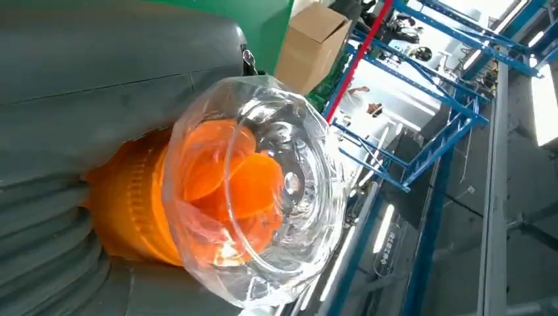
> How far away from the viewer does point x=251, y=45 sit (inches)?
24.0 in
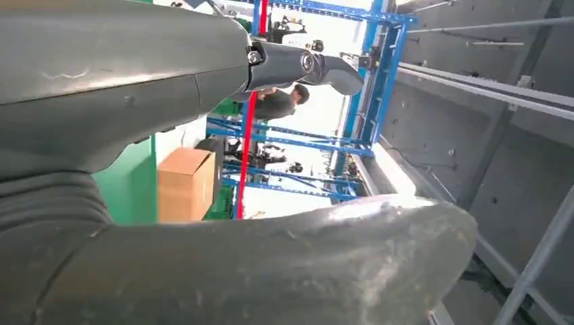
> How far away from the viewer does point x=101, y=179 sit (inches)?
21.8 in
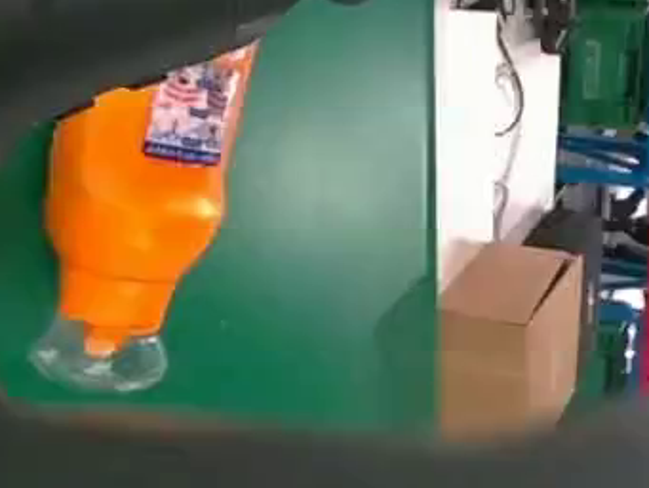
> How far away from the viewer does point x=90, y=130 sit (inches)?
15.6 in
